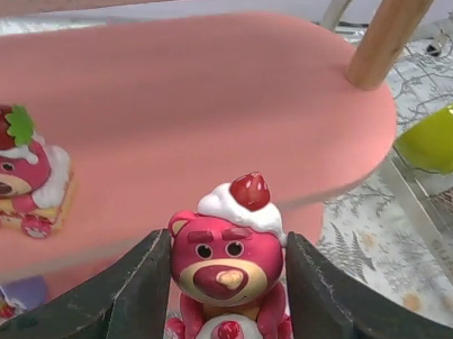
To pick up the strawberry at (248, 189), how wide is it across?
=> 1.1 centimetres
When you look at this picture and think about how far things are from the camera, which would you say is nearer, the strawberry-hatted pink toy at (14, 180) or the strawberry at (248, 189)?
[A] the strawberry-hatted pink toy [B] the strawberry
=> [B]
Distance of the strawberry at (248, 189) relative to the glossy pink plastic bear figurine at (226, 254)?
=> 2.2 centimetres
